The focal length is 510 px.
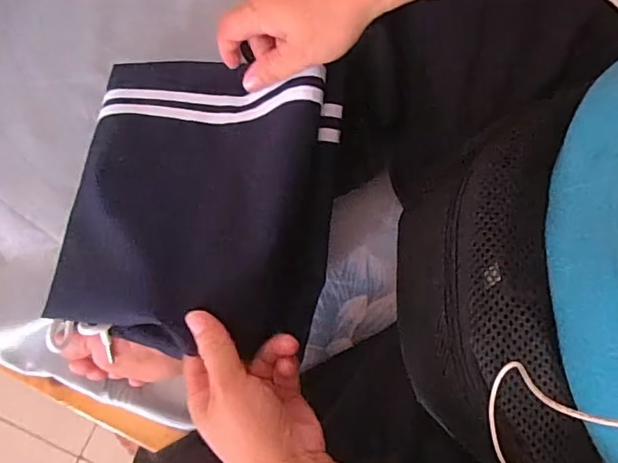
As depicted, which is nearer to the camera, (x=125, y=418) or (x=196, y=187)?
(x=196, y=187)

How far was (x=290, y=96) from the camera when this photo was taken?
0.378m

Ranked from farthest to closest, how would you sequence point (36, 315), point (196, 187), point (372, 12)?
point (36, 315) > point (196, 187) > point (372, 12)

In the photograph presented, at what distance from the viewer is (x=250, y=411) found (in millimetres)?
296

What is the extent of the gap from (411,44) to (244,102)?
145 millimetres

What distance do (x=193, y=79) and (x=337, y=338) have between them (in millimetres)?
273

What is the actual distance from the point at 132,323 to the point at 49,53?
33.7cm

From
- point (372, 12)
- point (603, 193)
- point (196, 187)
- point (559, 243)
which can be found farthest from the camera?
point (196, 187)

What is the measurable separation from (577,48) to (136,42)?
1.417 ft

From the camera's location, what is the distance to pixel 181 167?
17.09 inches

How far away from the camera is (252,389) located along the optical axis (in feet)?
1.003

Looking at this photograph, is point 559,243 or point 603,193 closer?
point 603,193

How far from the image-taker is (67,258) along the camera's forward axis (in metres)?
0.435

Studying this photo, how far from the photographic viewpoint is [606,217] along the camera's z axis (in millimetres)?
236

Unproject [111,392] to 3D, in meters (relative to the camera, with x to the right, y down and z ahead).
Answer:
(-0.184, 0.150, 0.478)

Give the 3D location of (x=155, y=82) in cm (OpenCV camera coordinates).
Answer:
(-14.2, -13.7, 47.3)

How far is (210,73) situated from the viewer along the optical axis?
455 millimetres

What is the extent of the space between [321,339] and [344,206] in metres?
0.130

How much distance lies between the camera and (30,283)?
48.9 centimetres

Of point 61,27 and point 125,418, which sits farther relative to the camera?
point 61,27

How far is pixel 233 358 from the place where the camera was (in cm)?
31.6

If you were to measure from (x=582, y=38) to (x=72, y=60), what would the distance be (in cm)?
48.9

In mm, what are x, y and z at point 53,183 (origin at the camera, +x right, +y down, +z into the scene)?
(-259, -49, 521)
